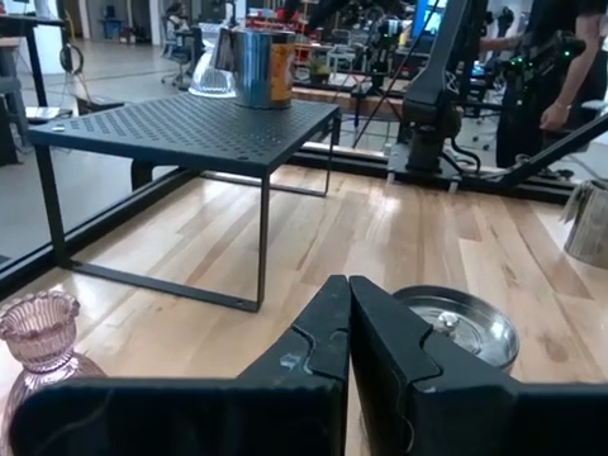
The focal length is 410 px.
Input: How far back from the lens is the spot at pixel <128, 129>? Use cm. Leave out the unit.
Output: 38.7
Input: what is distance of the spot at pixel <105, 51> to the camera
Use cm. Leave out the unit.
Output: 423.9
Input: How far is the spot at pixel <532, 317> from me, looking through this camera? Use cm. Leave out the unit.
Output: 40.2
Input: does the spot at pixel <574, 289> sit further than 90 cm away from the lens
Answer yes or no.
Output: No
